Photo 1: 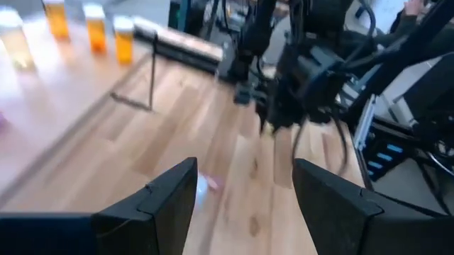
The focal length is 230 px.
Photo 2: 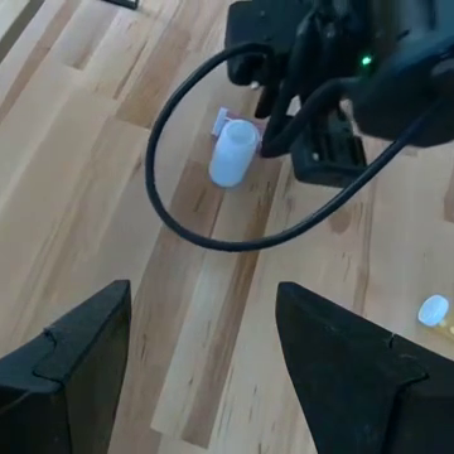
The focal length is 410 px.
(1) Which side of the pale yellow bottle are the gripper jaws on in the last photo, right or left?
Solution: left
